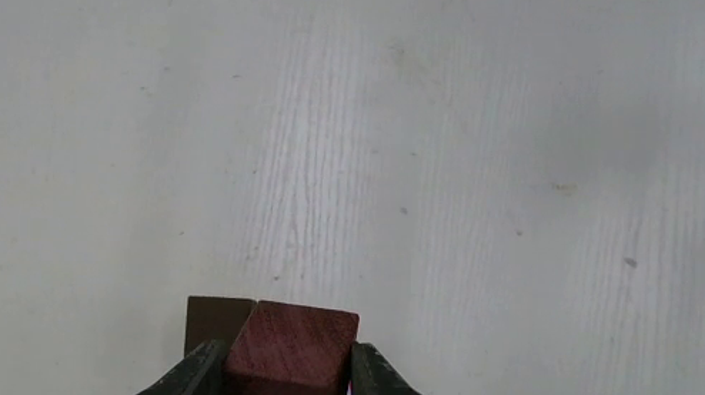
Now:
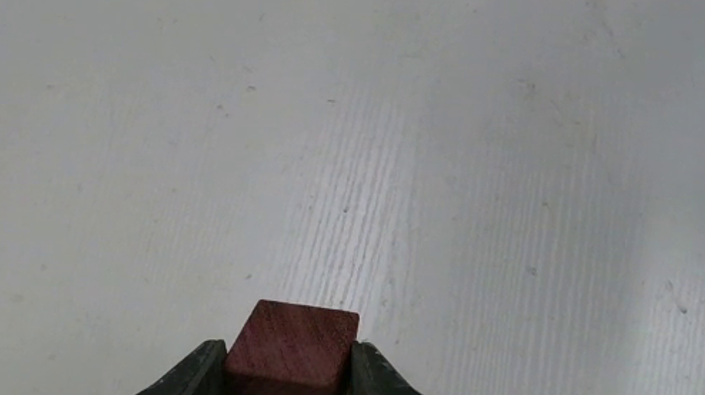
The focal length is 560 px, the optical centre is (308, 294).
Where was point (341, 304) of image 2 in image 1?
[257, 249]
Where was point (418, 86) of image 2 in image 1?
[307, 58]
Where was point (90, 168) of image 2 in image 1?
[40, 152]
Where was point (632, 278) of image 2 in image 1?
[482, 210]
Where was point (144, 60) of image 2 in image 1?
[73, 49]
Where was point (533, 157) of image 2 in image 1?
[403, 115]
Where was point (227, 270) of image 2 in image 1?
[164, 229]
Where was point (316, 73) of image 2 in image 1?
[221, 52]
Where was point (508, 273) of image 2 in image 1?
[386, 213]
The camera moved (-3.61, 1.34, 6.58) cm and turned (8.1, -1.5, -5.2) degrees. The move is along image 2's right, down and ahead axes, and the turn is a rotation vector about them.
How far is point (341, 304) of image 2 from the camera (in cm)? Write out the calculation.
Same point in image 1: (257, 249)
Lens distortion: small
Without the rotation = (257, 249) rotated by (-8.1, 1.5, 5.2) degrees = (273, 324)
Disparity in x = 273 - 341 = -68 px
Pixels from centre = 273 - 308 = -35 px
Depth = (focal length · move right - pixels from centre · move ahead) / disparity = (560 · (-3.61) - (-35) · 6.58) / (-68) = (-2021.6 - (-230.3)) / (-68) = -1791.3 / (-68) = 26.3 cm
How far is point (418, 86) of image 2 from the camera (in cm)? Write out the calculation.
Same point in image 1: (307, 58)
Lens distortion: small
Without the rotation = (307, 58) rotated by (-8.1, 1.5, 5.2) degrees = (338, 148)
Disparity in x = 338 - 418 = -80 px
Pixels from centre = 338 - 308 = 30 px
Depth = (focal length · move right - pixels from centre · move ahead) / disparity = (560 · (-3.61) - 30 · 6.58) / (-80) = (-2021.6 - 197.4) / (-80) = -2219 / (-80) = 27.7 cm
